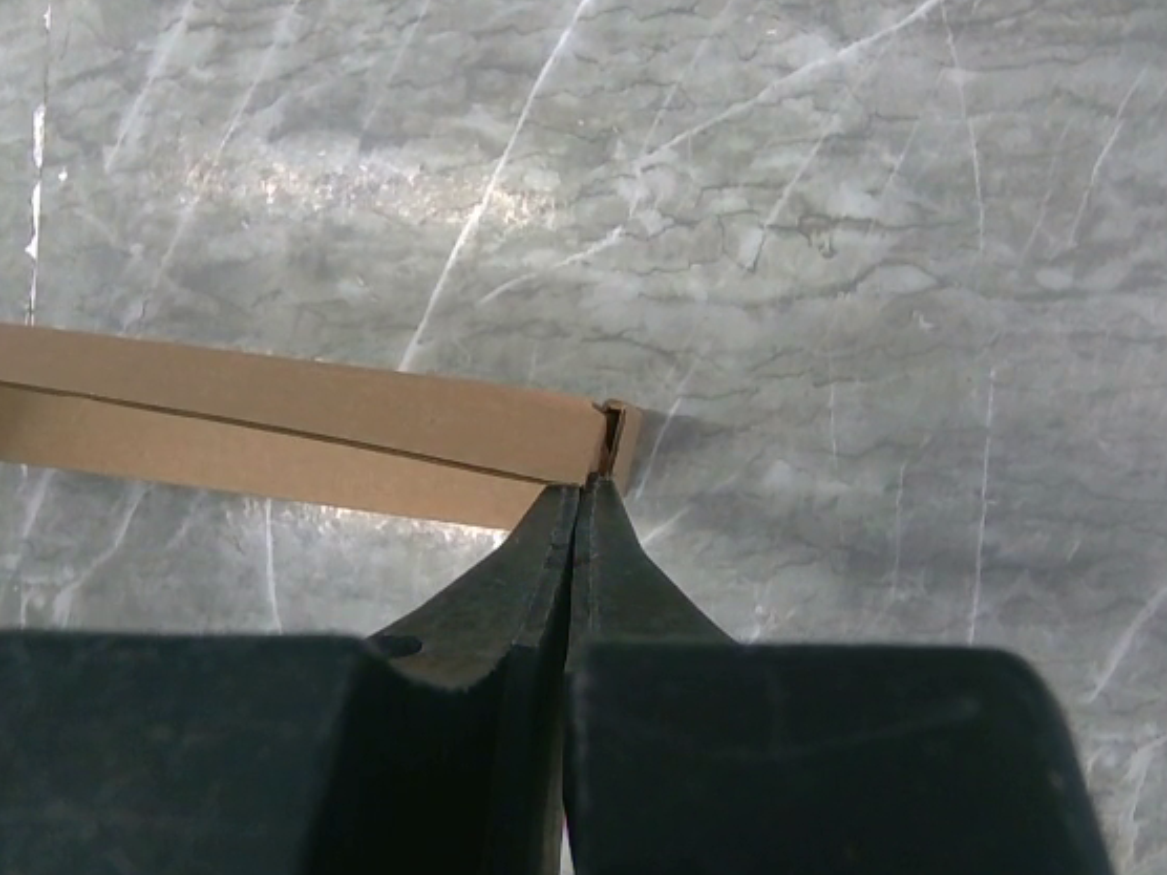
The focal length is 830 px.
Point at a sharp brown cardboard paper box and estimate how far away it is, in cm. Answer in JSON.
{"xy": [406, 443], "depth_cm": 15.0}
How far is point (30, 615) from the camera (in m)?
0.26
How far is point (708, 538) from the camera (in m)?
0.24
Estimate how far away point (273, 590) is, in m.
0.25
